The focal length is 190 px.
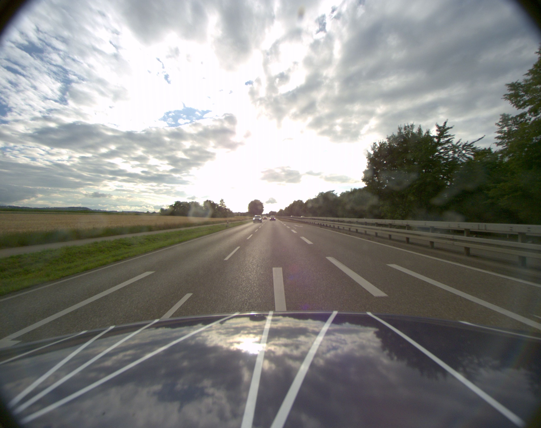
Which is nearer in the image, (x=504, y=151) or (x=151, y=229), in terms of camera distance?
(x=504, y=151)

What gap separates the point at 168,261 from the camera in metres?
7.25

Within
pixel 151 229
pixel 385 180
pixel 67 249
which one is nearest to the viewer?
pixel 67 249

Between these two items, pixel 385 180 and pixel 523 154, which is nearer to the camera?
pixel 523 154

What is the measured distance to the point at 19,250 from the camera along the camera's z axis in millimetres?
10235

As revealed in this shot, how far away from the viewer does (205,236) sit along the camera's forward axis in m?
16.2

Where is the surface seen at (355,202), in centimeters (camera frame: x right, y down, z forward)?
(2870, -456, 6500)

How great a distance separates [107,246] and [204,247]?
263 inches

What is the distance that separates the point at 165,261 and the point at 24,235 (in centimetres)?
1183

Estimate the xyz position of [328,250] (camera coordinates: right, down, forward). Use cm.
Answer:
(261, 156, 874)

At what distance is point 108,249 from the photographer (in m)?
11.5

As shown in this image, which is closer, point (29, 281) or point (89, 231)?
point (29, 281)

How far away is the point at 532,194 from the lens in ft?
42.1

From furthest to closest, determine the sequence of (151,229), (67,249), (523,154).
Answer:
(151,229) → (523,154) → (67,249)

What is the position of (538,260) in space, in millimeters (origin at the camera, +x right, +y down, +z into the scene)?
(5888, 970, 4185)

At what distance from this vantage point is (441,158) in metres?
20.8

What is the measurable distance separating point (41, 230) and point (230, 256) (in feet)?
49.2

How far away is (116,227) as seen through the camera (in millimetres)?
18926

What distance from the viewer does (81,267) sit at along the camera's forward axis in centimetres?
702

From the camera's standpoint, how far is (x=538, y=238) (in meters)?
4.27

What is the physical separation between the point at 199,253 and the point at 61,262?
6250 mm

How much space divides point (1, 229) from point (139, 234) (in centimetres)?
822

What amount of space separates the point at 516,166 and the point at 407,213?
483 inches
